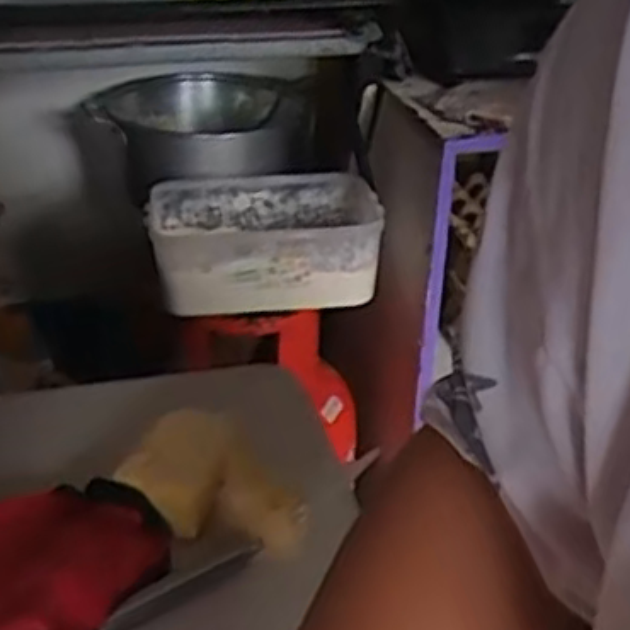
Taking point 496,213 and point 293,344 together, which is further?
point 293,344

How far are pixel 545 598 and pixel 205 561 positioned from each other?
30.8 cm

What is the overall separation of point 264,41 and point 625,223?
1.07 metres

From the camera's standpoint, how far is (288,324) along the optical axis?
1263mm

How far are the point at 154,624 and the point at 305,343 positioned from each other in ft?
2.42

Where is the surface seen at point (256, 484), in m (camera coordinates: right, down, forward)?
(-0.038, 0.110, 0.625)

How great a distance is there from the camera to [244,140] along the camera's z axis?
4.501 feet

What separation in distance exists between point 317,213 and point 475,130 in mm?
299

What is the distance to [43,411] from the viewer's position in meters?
0.75

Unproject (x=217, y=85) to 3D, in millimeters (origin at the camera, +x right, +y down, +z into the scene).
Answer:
(-164, -383, 1589)

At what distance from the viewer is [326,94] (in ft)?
4.63

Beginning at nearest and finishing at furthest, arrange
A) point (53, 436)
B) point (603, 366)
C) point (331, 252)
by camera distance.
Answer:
point (603, 366) → point (53, 436) → point (331, 252)

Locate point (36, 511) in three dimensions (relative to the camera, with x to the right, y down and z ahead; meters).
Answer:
(-0.180, 0.127, 0.619)

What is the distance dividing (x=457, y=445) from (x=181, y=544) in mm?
301

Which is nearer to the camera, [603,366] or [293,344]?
[603,366]

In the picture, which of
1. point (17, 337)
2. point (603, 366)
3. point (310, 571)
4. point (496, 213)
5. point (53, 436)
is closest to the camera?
point (603, 366)

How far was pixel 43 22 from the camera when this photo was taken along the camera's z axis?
1190mm

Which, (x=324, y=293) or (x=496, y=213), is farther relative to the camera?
(x=324, y=293)

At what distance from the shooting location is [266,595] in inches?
23.57

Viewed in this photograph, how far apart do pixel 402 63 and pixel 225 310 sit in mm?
417

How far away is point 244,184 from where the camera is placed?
1354mm

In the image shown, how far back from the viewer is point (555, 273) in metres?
0.26

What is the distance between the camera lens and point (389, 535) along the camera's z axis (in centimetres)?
34.9
